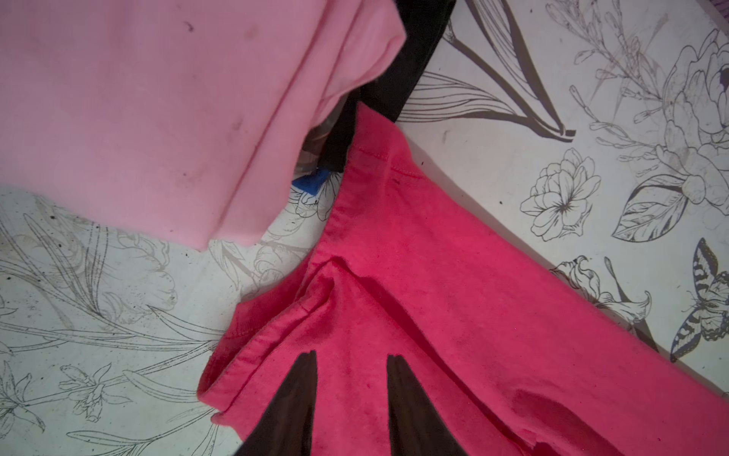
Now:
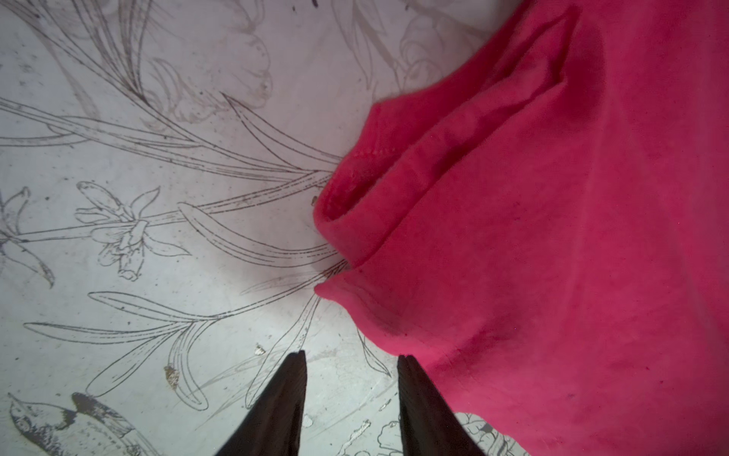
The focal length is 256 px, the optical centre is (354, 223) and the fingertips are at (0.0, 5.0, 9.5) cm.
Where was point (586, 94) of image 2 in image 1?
[337, 311]
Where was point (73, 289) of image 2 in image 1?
[56, 432]
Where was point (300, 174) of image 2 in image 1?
[199, 344]
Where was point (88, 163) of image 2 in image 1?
[67, 355]
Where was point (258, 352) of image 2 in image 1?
out of view
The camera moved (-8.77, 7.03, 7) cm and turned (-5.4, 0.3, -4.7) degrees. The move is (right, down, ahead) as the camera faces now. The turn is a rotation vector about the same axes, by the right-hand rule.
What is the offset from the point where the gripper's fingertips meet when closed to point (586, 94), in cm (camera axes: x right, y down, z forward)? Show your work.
Same point in image 1: (337, 311)
Lens distortion: small
Without the rotation = (337, 311) rotated by (5.4, -0.3, 4.7) degrees = (330, 283)
Parallax in x = 330 - 586 = -256 px
Pixels from centre = 330 - 354 = -24 px
Depth = (focal length · move right - pixels from centre · move ahead) / parallax = (256 · (-8.77) - (-24) · 7) / (-256) = (-2245.12 - (-168)) / (-256) = -2077.12 / (-256) = 8.1 cm
Right of the camera ≈ 7.4 cm
Down from the camera ≈ -3.8 cm
Offset = (right, down, depth) - fingertips = (7.4, -3.8, 8.1) - (0.0, 5.0, 9.5) = (7.4, -8.8, -1.4) cm
Would the fingertips close on that exact spot? no
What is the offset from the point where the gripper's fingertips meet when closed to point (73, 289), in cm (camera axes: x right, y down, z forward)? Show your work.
Same point in image 1: (56, 432)
Lens distortion: small, but non-square pixels can throw off triangulation
Depth by eye ≈ 10.7 cm
Right of the camera ≈ -11.8 cm
Down from the camera ≈ 2.6 cm
Offset = (right, down, depth) - fingertips = (-11.8, 2.6, 10.7) - (0.0, 5.0, 9.5) = (-11.8, -2.4, 1.2) cm
Would the fingertips close on that exact spot? no
